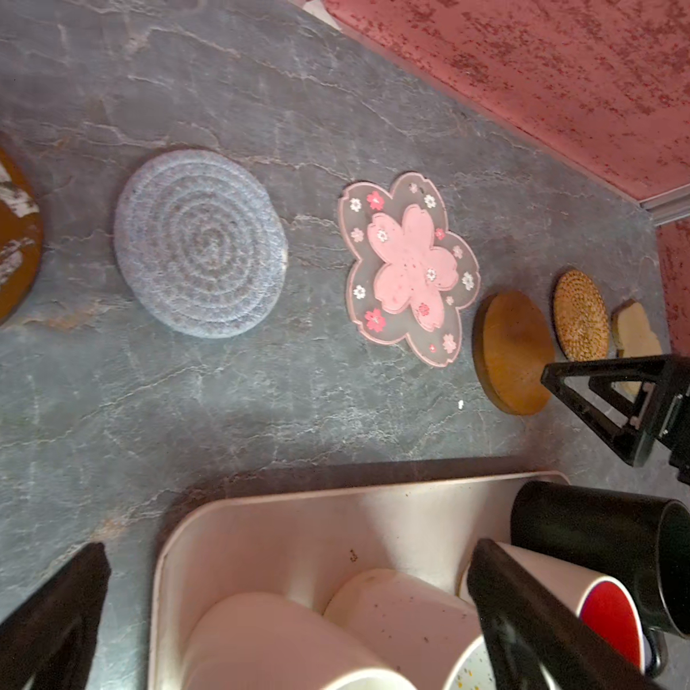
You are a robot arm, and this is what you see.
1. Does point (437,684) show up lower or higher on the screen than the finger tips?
Point (437,684) is lower in the photo.
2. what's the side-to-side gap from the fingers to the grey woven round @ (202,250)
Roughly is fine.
I'd say 2 in to the left.
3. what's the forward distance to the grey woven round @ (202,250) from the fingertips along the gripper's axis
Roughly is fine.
Approximately 6 in.
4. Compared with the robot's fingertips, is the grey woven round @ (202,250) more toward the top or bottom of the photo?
The grey woven round @ (202,250) is closer to the top edge than the robot's fingertips.
